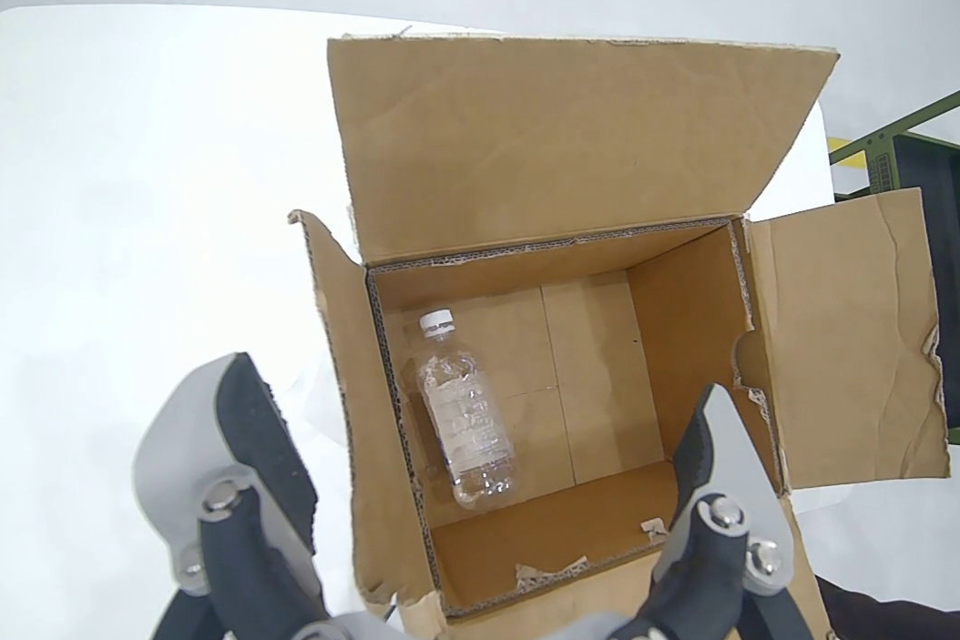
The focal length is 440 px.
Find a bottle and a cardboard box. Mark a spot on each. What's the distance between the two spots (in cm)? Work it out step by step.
Bottle: at (466, 417), depth ≈ 40.1 cm
Cardboard box: at (567, 193), depth ≈ 27.7 cm
Gap in the image plane ≈ 17.2 cm
Depth gap = 40.1 - 27.7 = 12.4 cm
Total distance = √(gap in the image plane² + depth gap²) = √(17.2² + 12.4²) = 21.2 cm
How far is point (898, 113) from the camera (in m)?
1.58
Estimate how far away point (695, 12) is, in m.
1.32
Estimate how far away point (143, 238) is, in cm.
37.7
